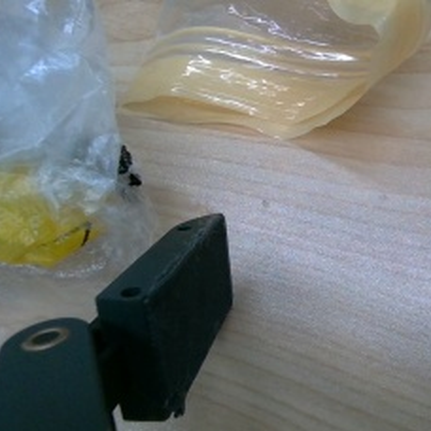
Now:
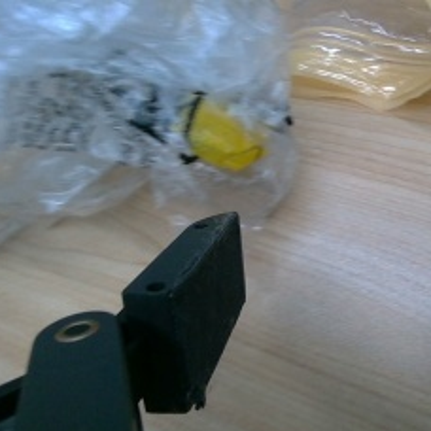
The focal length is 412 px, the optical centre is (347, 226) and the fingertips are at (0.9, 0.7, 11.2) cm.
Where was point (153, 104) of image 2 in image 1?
out of view
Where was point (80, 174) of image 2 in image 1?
out of view
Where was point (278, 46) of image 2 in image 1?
[90, 85]
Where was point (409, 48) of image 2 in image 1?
[316, 54]
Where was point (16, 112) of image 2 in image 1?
out of view
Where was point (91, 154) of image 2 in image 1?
out of view
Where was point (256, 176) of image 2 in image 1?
[96, 259]
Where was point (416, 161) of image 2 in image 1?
[326, 214]
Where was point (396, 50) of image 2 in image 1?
[299, 57]
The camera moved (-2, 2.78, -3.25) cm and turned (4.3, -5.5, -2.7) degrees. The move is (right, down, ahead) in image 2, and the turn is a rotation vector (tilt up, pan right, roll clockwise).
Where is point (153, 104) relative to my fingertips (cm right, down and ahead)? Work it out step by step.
Same point in image 1: out of view, so can't triangulate
Estimated depth: about 11.4 cm
Right of the camera = (x - centre x) * depth / focal length = (153 - 347) * 11.4 / 412 = -5.4 cm
Down from the camera = (y - centre y) * depth / focal length = (104 - 226) * 11.4 / 412 = -3.4 cm
From the fingertips = (right, down, depth) - fingertips = (-5.4, -3.4, 11.4) - (0.9, 0.7, 11.2) = (-6.3, -4.1, 0.2) cm
Between the fingers? no
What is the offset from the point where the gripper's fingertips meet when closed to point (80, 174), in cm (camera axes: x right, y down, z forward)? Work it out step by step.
Same point in image 1: out of view, so can't triangulate
Estimated depth: about 12.8 cm
Right of the camera = (x - centre x) * depth / focal length = (80 - 347) * 12.8 / 412 = -8.3 cm
Down from the camera = (y - centre y) * depth / focal length = (174 - 226) * 12.8 / 412 = -1.6 cm
From the fingertips = (right, down, depth) - fingertips = (-8.3, -1.6, 12.8) - (0.9, 0.7, 11.2) = (-9.2, -2.3, 1.6) cm
Between the fingers? no
